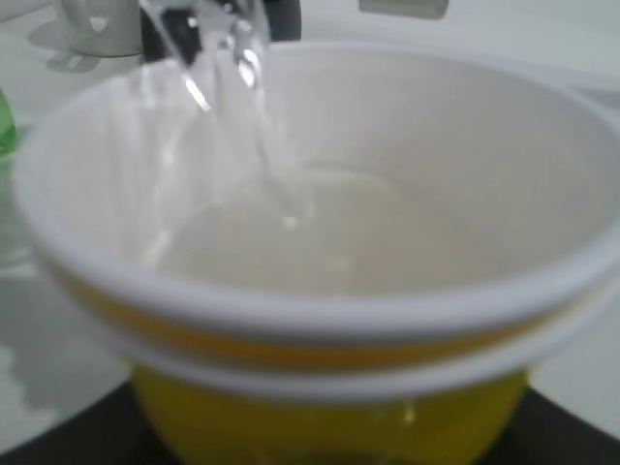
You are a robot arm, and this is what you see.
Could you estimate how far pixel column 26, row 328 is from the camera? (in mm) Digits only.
171
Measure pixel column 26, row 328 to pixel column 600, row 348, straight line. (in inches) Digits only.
7.8
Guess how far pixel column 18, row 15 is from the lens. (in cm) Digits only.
41.9
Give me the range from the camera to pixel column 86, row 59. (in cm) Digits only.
34.4
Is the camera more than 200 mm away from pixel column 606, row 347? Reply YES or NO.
NO
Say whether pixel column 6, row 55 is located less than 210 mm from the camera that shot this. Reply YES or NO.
NO
